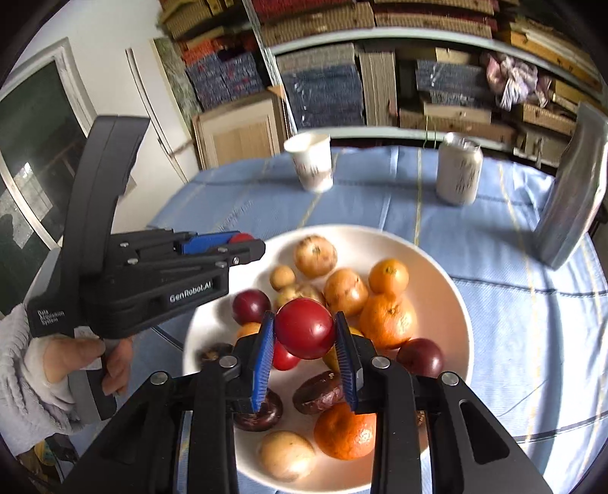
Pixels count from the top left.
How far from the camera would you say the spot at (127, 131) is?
6.8cm
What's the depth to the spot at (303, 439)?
13.0cm
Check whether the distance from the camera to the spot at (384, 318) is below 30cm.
yes
